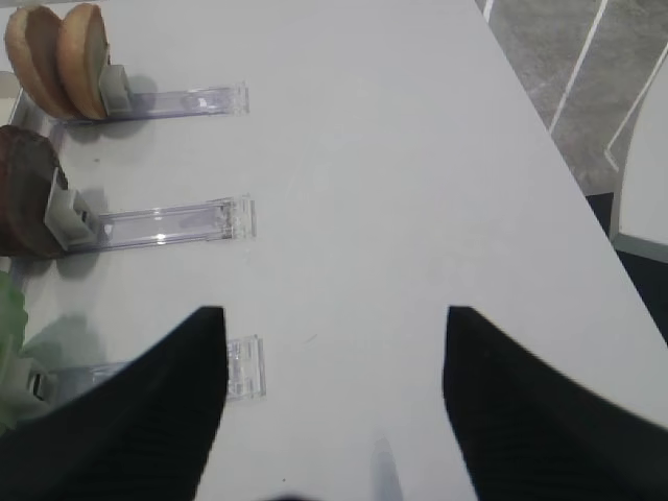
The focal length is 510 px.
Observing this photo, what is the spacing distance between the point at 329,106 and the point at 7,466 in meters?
0.453

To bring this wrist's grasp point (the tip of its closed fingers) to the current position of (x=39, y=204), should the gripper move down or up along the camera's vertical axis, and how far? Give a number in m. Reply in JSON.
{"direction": "up", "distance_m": 0.046}

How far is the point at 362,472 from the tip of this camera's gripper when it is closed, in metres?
0.207

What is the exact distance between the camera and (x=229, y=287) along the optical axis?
0.369 metres

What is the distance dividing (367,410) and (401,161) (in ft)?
0.712

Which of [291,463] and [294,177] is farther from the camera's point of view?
[294,177]

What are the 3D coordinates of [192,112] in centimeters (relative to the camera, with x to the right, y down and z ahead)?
(-13.6, -11.6, 48.2)

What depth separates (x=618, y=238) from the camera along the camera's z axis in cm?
44.9

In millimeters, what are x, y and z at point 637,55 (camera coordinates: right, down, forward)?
(1019, -607, 1744)

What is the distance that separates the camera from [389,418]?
0.313 metres

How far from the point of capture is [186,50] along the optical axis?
54.0cm

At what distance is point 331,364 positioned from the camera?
33.4 centimetres

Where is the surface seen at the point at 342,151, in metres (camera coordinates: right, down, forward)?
(0.005, -0.073, 0.450)

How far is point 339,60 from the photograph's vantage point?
52.9cm

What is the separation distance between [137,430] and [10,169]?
30.8 centimetres

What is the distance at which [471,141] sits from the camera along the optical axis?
0.456m

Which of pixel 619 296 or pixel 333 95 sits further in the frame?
pixel 333 95

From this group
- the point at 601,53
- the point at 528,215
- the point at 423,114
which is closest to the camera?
the point at 528,215

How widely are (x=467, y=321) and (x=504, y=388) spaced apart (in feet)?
0.072

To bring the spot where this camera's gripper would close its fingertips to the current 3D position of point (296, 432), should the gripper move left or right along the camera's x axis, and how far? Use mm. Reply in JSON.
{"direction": "left", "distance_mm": 24}

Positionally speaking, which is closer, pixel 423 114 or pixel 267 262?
pixel 267 262

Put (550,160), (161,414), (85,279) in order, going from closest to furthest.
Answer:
(161,414), (85,279), (550,160)

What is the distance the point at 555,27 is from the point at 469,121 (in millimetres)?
1654

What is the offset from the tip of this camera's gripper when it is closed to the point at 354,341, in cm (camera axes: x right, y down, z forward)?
(1.2, 4.7, 22.1)

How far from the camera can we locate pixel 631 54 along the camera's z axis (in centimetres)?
174.8

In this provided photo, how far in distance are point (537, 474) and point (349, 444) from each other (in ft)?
0.819

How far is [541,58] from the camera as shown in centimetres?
173.1
